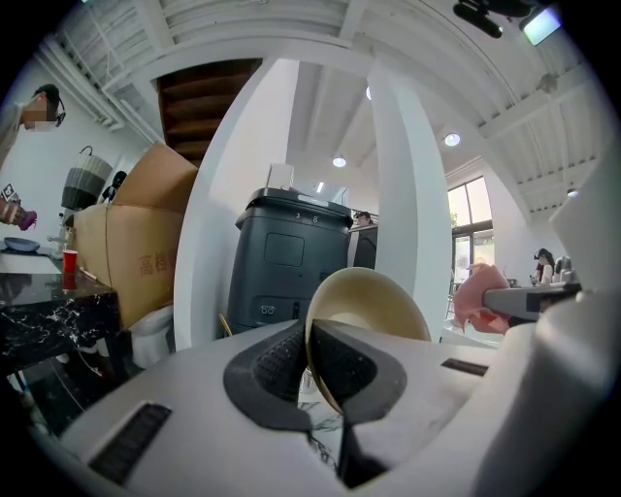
Operator: From the camera, how far is the spot at pixel (211,273) (cm)?
Robot: The depth is 63 centimetres.
Operator: Please compute the straight-line distance between the spot at pixel (281,155) and the spot at pixel (321,167). (in cm)
Robot: They're about 289 centimetres apart.
Operator: How far would I have to move to get from the spot at pixel (210,201) to the spot at pixel (211,273) in a straight line (cm)?
Robot: Approximately 34 centimetres.
Operator: what depth is the spot at pixel (321,167) at
(in cm)
Robot: I'd say 477 centimetres.
Operator: How do the spot at pixel (281,155) and the spot at pixel (410,130) compare, which is closer to the camera?
Robot: The spot at pixel (410,130), I think.
Operator: Would you say the spot at pixel (210,201) is behind the spot at pixel (295,341), depth-wise, from the camera's view? (yes/no)
Robot: Yes
Operator: depth from camera for the spot at pixel (271,289)
(in cm)
Robot: Estimated at 56 centimetres.
